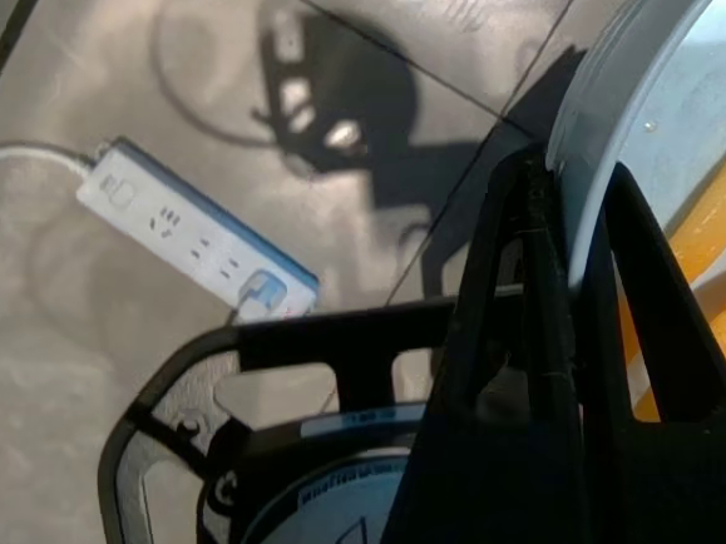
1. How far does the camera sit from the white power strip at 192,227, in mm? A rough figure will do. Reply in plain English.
The white power strip at 192,227 sits about 702 millimetres away.
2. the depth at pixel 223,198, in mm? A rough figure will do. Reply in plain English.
Depth: 724 millimetres.
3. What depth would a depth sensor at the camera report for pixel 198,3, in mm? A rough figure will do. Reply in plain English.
That's 669 millimetres.
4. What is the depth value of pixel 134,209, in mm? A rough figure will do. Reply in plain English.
Depth: 695 millimetres.
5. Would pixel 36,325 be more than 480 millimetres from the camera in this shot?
yes
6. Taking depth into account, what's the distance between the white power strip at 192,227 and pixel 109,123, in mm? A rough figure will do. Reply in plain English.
Around 108 millimetres.
